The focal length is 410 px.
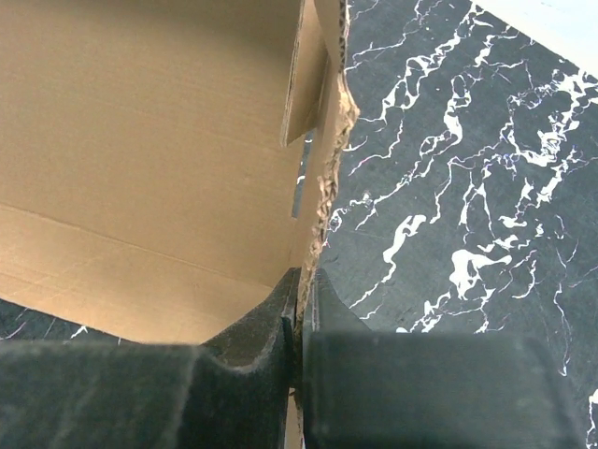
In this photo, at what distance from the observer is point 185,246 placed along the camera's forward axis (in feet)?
0.877

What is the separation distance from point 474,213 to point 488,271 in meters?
0.050

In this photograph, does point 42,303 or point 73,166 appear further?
point 42,303

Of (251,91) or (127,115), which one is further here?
(127,115)

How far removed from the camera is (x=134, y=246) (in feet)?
0.918

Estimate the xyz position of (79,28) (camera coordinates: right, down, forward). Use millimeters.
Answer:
(-96, -86, 184)

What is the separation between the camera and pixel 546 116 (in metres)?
0.378

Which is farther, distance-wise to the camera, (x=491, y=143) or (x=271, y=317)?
(x=491, y=143)

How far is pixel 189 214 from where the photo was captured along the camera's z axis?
0.809 feet

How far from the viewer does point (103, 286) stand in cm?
27.1

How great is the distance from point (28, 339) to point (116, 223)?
8.8 cm

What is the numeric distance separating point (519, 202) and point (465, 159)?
58mm

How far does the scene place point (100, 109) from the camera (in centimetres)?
21.1

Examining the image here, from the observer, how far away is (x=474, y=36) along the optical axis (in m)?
0.422

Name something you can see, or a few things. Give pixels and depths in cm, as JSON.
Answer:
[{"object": "paper box", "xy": [115, 140], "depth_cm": 22.3}]

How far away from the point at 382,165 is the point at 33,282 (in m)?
0.266

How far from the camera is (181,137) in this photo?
8.26 inches

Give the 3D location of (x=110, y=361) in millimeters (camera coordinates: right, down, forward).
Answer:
(-15, 11, 33)
